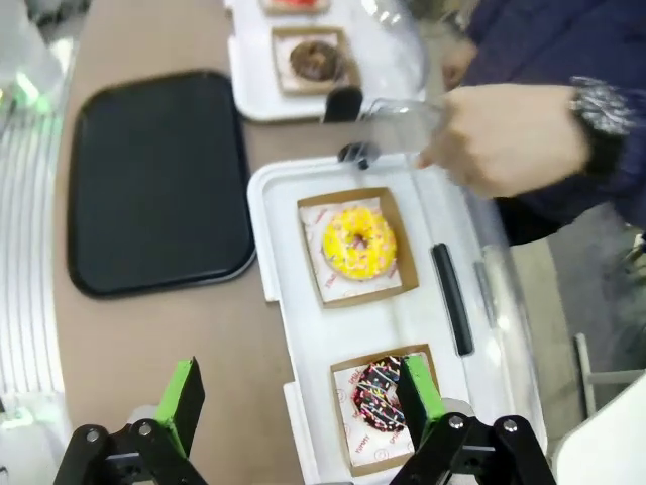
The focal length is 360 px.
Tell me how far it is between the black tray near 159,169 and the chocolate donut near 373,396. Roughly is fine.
Approximately 409 mm.
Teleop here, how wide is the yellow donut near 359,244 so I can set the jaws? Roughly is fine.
roughly 92 mm
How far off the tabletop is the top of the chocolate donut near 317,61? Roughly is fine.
It reaches 34 mm.
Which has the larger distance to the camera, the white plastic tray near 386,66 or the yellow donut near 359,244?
The white plastic tray is further away.
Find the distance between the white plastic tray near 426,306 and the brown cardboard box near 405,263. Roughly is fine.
70 mm
